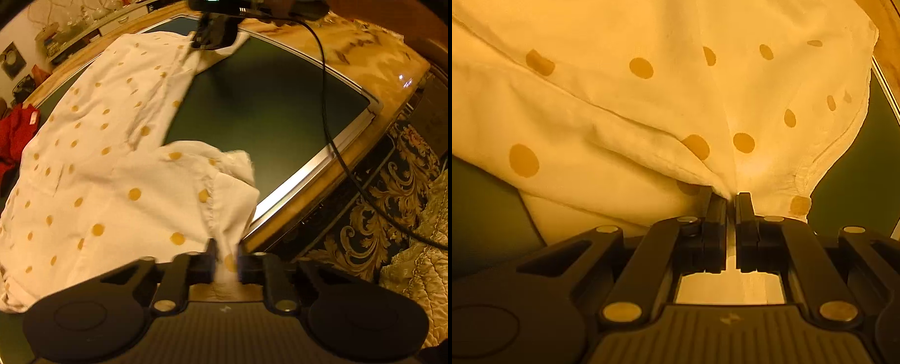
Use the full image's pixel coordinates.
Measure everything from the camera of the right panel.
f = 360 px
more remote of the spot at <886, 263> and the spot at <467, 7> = spot at <467, 7>
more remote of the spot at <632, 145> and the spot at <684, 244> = spot at <632, 145>
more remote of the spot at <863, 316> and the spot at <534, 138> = spot at <534, 138>
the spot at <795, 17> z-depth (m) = 0.217
